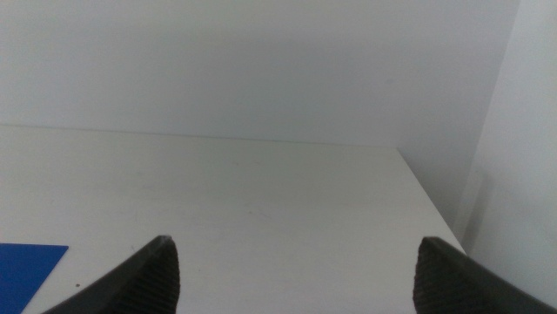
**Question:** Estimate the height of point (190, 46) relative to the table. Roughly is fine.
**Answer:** 0.15 m

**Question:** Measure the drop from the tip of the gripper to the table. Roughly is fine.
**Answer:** 0.17 m

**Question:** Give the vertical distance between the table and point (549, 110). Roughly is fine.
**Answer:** 0.12 m

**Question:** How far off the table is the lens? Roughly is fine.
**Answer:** 0.25 m

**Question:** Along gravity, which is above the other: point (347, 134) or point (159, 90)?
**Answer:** point (159, 90)

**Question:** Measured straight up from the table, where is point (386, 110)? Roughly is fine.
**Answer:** 0.07 m

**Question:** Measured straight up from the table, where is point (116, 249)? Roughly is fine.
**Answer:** 0.00 m

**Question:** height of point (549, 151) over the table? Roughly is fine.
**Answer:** 0.07 m

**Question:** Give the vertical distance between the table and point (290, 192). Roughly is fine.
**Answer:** 0.00 m

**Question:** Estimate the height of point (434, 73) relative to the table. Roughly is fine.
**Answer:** 0.13 m

